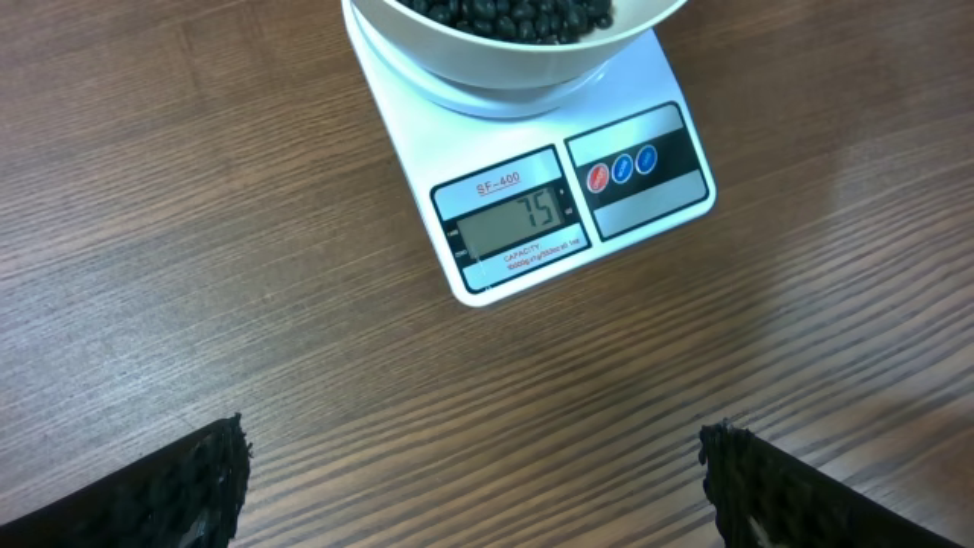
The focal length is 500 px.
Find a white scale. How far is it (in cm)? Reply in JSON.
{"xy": [556, 174], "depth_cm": 24.7}
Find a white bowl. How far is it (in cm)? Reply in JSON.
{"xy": [489, 63], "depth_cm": 17.6}
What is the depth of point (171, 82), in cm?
24.6
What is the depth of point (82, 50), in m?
0.242
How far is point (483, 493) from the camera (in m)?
0.245
